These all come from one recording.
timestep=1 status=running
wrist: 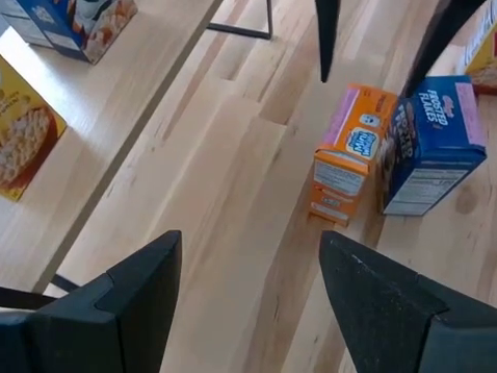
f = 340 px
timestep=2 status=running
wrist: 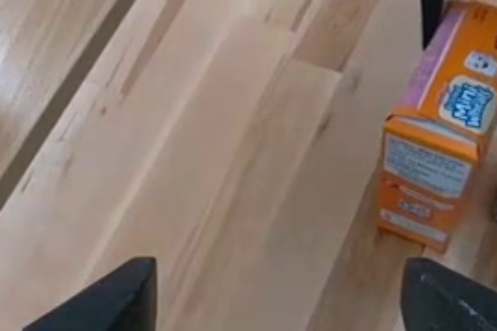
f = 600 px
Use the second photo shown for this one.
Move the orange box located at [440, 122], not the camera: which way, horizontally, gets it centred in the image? left
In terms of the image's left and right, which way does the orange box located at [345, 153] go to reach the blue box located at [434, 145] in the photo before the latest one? right
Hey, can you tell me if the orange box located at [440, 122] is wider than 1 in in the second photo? yes
